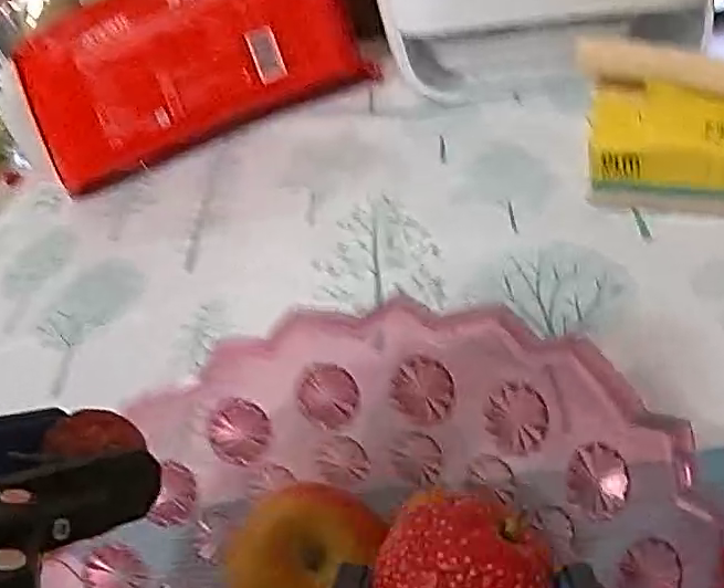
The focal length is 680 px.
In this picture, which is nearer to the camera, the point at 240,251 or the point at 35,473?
the point at 35,473

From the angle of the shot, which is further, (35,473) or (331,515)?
(331,515)

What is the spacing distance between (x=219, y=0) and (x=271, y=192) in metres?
0.181

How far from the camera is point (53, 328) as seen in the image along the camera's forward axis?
466 mm

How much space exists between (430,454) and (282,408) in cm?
6.8

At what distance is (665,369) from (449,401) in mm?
114

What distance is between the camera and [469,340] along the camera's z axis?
269 millimetres

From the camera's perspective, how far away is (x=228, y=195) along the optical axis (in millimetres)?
516

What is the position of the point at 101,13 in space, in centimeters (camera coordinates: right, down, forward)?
(-22.5, -24.2, 51.0)

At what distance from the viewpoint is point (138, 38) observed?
0.522 metres

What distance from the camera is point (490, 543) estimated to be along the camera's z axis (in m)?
0.107

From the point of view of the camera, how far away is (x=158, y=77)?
53.7 cm

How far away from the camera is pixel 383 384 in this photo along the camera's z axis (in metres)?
0.287

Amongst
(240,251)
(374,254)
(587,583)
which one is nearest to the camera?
(587,583)

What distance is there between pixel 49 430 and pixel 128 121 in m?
0.436

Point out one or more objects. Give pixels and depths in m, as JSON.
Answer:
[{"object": "pink plate", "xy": [694, 531], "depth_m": 0.187}, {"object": "strawberry", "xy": [464, 578], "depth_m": 0.103}]

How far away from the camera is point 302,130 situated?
554 mm

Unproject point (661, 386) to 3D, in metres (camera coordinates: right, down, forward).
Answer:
(0.142, 0.041, 0.296)
